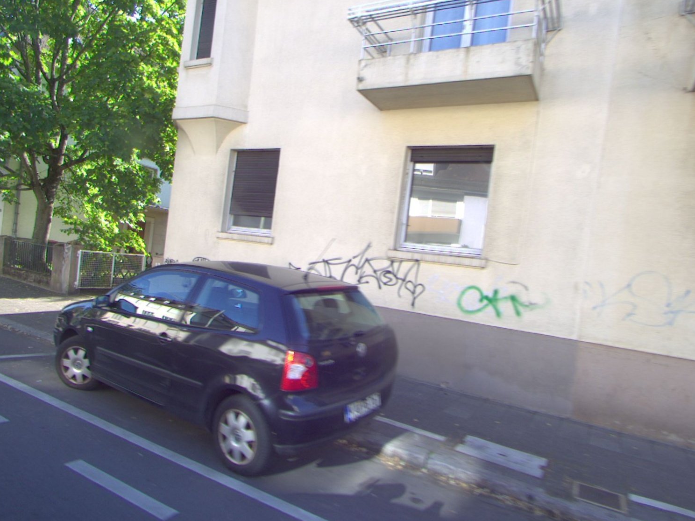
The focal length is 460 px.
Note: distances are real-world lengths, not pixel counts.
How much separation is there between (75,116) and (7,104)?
4.23 ft

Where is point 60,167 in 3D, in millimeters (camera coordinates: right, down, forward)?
(-7928, -2457, 12591)

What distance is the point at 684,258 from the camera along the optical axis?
5.32 metres

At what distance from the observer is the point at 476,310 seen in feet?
20.9

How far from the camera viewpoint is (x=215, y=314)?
4.03 meters

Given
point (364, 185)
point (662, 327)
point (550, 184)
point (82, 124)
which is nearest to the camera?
point (662, 327)

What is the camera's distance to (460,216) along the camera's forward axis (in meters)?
11.0

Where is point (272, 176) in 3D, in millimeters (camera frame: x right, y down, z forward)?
(-1371, -1454, 8333)

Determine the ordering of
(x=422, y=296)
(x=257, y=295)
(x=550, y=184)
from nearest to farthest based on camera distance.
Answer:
(x=257, y=295) → (x=550, y=184) → (x=422, y=296)

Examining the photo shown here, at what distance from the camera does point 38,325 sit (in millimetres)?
7711

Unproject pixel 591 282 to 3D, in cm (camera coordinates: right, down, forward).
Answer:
(299, 26, 575)

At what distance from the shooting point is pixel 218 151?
882 centimetres

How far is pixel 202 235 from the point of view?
8928 millimetres

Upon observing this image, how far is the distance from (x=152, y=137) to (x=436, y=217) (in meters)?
6.67

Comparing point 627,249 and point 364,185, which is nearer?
point 627,249

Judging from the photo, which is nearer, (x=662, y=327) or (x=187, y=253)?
(x=662, y=327)

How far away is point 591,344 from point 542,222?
1.56 meters

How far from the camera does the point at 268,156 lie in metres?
8.42

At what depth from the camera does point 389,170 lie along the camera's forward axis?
23.2 feet

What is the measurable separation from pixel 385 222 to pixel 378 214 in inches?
7.0

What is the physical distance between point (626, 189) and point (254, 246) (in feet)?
18.7

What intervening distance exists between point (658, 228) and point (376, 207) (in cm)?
361

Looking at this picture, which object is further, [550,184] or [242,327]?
[550,184]
